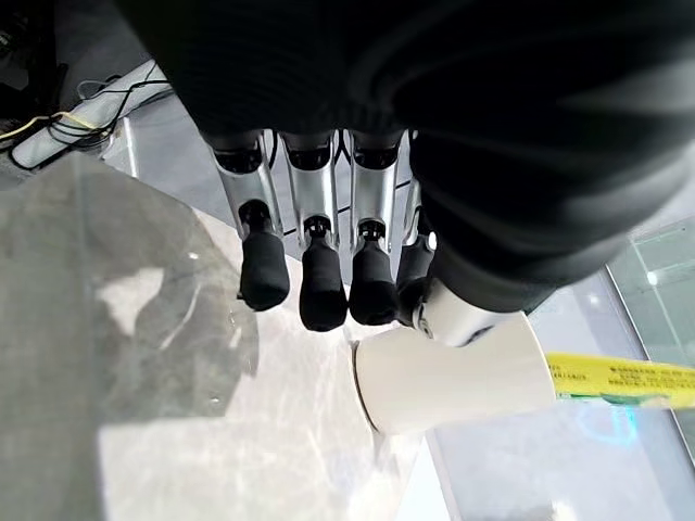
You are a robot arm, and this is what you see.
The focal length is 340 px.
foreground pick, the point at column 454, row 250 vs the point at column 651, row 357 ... The point at column 454, row 250
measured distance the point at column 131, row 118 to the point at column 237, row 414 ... 917 millimetres
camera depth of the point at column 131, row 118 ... 796 millimetres
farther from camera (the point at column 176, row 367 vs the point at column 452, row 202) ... The point at column 176, row 367
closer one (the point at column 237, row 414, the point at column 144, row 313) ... The point at column 144, row 313
